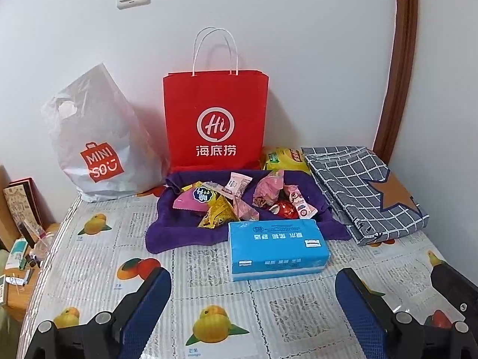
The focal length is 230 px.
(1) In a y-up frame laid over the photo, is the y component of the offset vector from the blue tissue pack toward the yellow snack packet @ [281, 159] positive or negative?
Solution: Positive
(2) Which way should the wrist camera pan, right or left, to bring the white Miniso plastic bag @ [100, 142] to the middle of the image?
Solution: Left
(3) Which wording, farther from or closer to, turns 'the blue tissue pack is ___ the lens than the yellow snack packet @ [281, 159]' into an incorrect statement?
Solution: Farther from
